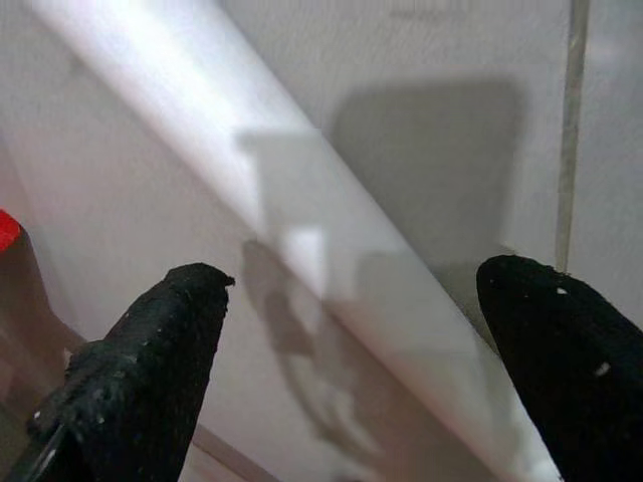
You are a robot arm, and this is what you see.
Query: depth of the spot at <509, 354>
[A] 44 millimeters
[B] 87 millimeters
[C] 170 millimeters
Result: [B] 87 millimeters
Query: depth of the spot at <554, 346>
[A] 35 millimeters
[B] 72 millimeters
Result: [B] 72 millimeters
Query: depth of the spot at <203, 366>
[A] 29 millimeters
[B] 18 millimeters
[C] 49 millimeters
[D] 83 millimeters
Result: [D] 83 millimeters
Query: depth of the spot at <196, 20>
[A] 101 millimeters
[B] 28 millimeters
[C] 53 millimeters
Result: [A] 101 millimeters
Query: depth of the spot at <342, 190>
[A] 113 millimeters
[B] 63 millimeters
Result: [A] 113 millimeters
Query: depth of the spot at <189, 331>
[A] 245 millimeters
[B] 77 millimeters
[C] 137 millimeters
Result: [B] 77 millimeters
